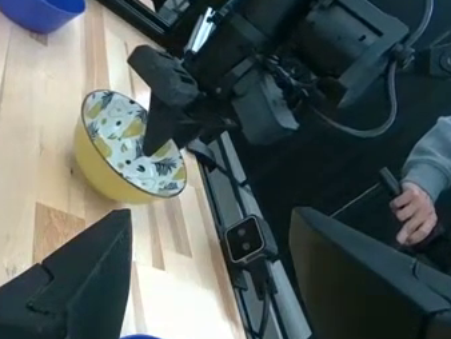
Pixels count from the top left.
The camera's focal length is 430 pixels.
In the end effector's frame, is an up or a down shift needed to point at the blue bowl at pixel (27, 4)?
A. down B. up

B

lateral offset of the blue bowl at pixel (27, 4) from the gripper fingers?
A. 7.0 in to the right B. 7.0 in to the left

B

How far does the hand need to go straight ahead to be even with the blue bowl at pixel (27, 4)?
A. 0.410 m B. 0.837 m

A

